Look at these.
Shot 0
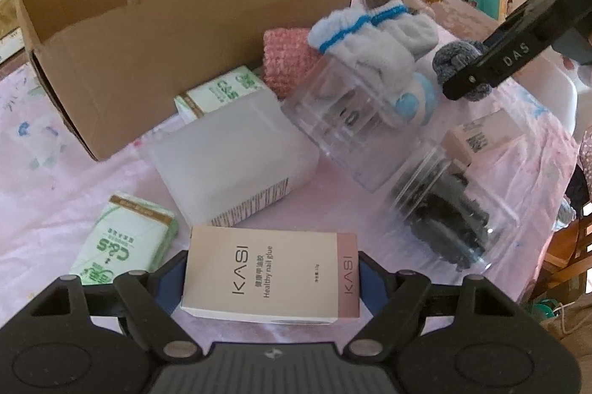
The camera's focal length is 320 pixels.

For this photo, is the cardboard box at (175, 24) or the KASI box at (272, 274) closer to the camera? The KASI box.
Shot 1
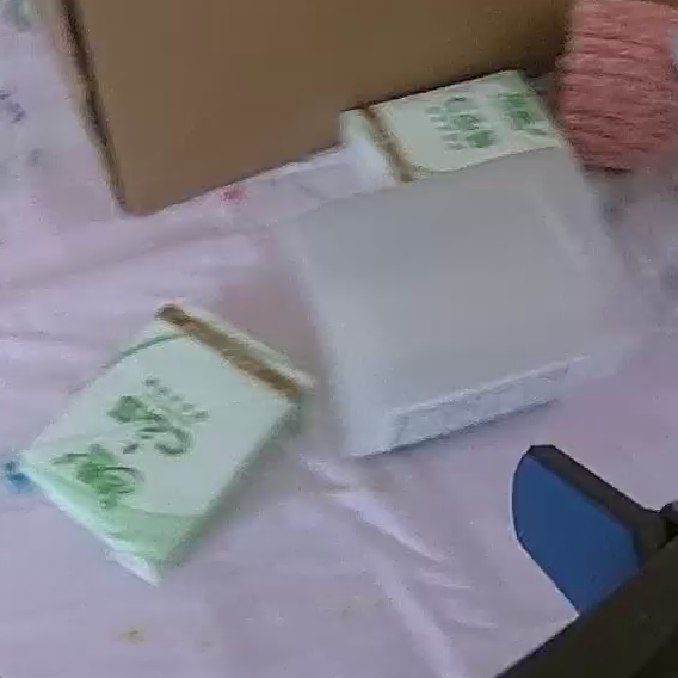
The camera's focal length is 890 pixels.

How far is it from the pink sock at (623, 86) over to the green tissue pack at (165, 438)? 6.9 inches.
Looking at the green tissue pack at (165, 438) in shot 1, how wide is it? 2.5 inches.
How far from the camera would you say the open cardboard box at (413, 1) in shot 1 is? 9.9 inches.
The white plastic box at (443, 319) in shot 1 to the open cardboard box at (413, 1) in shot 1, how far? 3.9 inches.
